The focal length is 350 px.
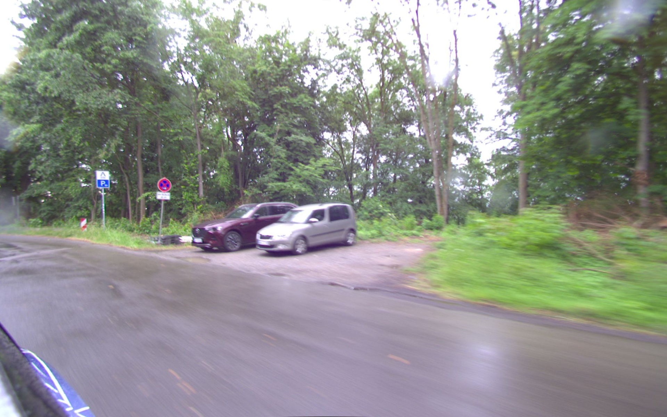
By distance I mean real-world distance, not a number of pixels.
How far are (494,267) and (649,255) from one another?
3.86 metres

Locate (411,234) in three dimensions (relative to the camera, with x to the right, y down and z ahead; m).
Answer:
(3.69, 1.15, 15.30)

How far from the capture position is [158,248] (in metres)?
15.3

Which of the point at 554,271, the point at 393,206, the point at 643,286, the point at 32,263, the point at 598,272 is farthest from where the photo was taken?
the point at 393,206

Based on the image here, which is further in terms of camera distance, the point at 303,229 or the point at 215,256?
the point at 215,256

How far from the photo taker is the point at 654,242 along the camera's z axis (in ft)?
23.7

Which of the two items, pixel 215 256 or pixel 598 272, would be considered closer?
pixel 598 272

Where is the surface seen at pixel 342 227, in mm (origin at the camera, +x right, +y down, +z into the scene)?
(513, 698, 12553)

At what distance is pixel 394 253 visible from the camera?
11198 mm

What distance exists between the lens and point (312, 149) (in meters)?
25.9

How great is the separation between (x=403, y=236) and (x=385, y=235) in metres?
0.86

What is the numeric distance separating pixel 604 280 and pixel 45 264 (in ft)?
48.1

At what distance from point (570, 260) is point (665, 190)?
863cm

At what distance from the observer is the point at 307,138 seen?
1014 inches

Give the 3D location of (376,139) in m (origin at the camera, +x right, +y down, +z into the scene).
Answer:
(4.56, -6.20, 32.55)

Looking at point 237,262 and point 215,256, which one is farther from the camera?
point 215,256

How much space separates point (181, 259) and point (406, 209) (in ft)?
55.6

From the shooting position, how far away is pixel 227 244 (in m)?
12.2

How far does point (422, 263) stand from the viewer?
9.14m

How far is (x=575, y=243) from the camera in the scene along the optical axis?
8.83 m

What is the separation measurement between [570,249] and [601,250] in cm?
69

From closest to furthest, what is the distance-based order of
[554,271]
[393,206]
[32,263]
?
[554,271]
[32,263]
[393,206]

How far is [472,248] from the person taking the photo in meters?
7.87
